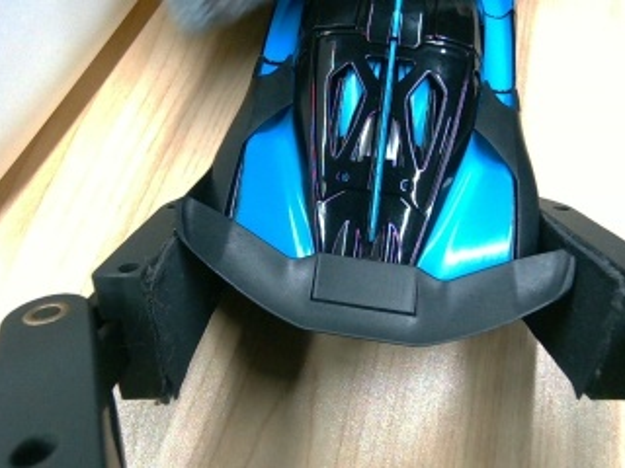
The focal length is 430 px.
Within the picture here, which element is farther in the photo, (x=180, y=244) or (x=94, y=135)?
(x=94, y=135)

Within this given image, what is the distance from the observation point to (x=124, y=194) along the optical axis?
117mm

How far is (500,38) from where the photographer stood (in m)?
0.093

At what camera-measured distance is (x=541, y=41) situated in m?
0.136

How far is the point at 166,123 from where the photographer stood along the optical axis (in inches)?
4.99

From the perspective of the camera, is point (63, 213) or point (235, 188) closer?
point (235, 188)

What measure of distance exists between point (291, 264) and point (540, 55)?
0.117 m

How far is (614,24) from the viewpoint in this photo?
13.9 cm

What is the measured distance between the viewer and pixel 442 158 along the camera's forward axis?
81mm

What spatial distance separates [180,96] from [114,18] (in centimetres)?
3.0

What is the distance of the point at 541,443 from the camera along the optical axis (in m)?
0.089

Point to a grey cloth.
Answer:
(211, 8)

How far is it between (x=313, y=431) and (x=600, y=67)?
0.139 metres

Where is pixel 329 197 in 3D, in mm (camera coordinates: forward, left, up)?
(81, -3, 7)

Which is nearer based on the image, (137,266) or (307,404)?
(137,266)

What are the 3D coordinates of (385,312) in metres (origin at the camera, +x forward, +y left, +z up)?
(0.068, -0.012, -0.013)

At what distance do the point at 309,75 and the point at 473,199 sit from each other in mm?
42

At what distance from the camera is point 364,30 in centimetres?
8.9
